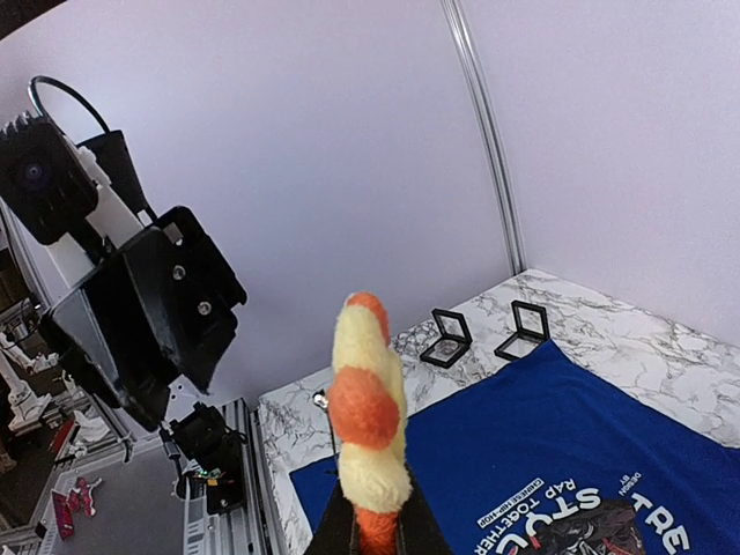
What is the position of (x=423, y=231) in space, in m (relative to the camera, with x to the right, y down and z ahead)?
(0.115, -0.097, 0.852)

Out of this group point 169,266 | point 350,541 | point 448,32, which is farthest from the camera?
point 448,32

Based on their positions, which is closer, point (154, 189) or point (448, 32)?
point (154, 189)

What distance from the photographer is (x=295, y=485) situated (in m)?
0.516

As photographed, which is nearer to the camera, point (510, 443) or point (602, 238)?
point (510, 443)

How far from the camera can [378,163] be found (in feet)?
2.563

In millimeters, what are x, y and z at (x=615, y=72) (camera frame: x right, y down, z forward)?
(383, -319, 479)

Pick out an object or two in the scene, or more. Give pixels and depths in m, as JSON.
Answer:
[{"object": "brooch", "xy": [368, 405], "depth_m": 0.063}]

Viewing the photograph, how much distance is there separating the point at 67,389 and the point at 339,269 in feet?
3.422

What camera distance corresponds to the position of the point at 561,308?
2.367 feet

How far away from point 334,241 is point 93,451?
2.612ft

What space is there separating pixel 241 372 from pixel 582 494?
0.675 metres

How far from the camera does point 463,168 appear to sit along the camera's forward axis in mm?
849

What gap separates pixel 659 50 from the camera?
1.270 ft

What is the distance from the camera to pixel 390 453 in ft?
0.216

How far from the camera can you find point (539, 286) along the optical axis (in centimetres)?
82.8

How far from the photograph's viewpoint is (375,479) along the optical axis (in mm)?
62

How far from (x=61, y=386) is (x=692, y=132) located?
5.596 ft
